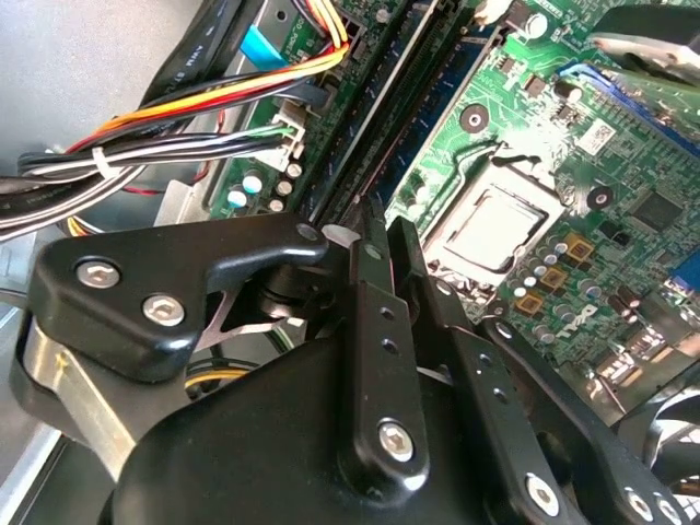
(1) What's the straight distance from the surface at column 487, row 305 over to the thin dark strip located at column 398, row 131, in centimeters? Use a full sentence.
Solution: Between the surface at column 487, row 305 and the thin dark strip located at column 398, row 131, the distance is 10.9 cm.
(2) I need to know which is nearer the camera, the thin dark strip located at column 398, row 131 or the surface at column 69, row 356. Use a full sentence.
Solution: Of the surface at column 69, row 356 and the thin dark strip located at column 398, row 131, the one nearer the lens is the surface at column 69, row 356.
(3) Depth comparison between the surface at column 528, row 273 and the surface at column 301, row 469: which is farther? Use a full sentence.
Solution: Comparing the surface at column 301, row 469 and the surface at column 528, row 273, the more distant object is the surface at column 528, row 273.
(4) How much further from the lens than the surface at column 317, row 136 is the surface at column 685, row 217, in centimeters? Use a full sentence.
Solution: With the surface at column 317, row 136 set to zero depth, the surface at column 685, row 217 sits at 3.3 cm.
